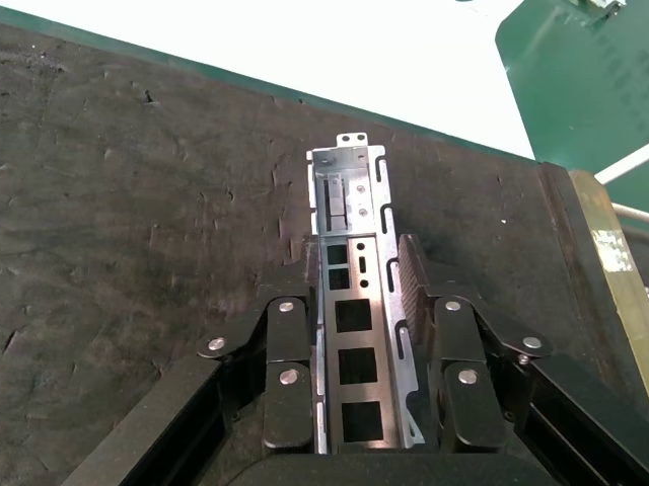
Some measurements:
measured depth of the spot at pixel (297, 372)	0.094 m
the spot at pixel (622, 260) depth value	0.296 m
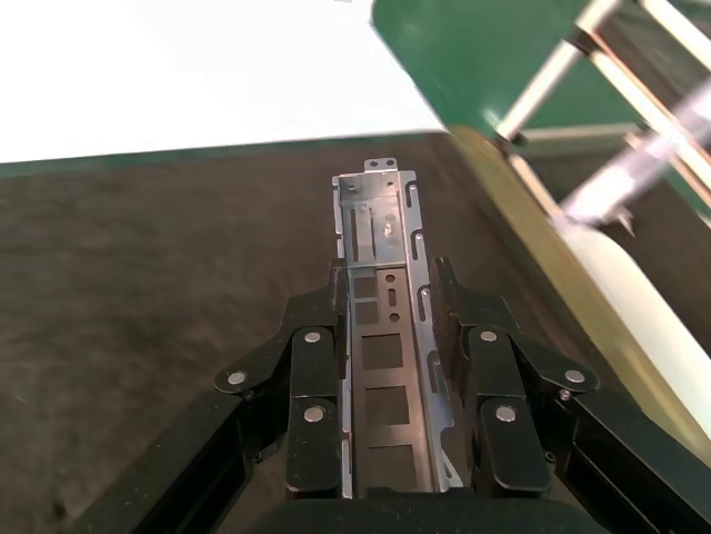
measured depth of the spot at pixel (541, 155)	1.066 m
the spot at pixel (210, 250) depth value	0.276 m
